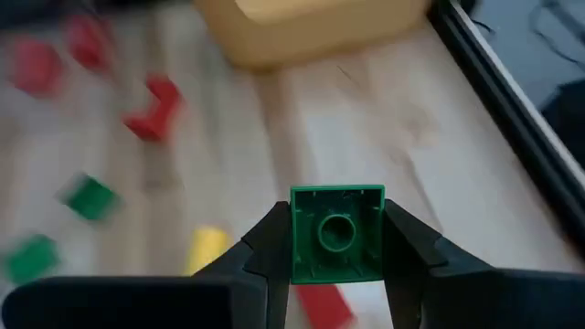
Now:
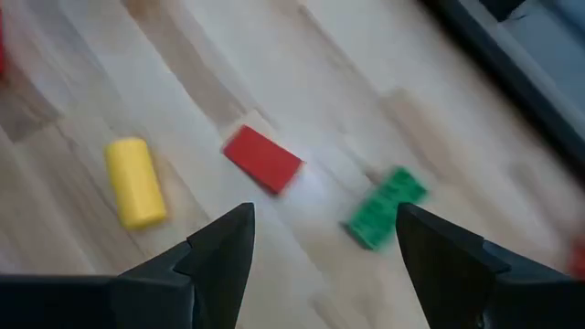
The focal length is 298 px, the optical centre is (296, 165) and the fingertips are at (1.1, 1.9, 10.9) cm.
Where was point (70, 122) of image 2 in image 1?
[186, 197]
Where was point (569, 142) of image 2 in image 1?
out of view
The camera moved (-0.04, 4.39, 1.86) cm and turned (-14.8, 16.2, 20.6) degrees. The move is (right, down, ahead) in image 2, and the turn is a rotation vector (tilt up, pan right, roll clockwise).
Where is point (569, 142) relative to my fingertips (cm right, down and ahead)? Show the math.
In image 1: out of view, so can't triangulate
Depth ~ 25.2 cm
Right of the camera ~ 23.4 cm
Down from the camera ~ -2.1 cm
From the fingertips = (right, down, depth) - fingertips = (23.4, -2.1, 25.2) - (1.1, 1.9, 10.9) = (22.3, -4.0, 14.3) cm
Between the fingers? no
